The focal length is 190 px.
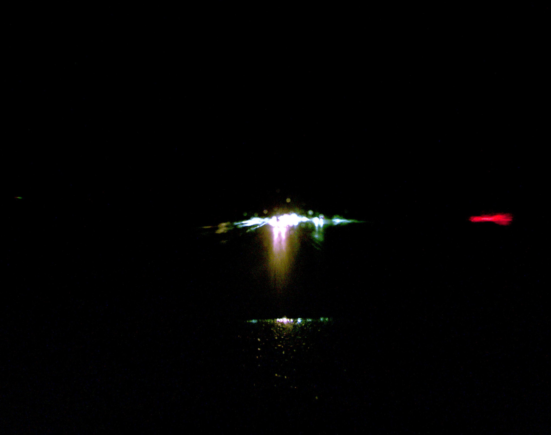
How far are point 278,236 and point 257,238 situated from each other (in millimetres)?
2363

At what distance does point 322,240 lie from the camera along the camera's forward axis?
1327 centimetres

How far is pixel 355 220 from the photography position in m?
36.4

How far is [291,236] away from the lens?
16901 mm

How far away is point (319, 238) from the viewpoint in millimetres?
14747

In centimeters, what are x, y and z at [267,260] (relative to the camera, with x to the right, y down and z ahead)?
(-35, 162, 770)

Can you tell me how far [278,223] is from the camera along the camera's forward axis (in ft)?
112

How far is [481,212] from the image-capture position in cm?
2559

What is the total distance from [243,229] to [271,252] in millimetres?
16665

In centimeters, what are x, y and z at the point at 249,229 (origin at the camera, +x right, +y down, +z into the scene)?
(-433, 165, 3089)

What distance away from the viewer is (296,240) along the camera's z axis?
13857 mm

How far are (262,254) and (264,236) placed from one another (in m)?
8.60

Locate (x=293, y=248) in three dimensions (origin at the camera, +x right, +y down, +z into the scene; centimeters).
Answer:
(93, 155, 1042)

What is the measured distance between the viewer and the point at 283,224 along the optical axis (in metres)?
36.2

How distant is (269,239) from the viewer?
48.0ft
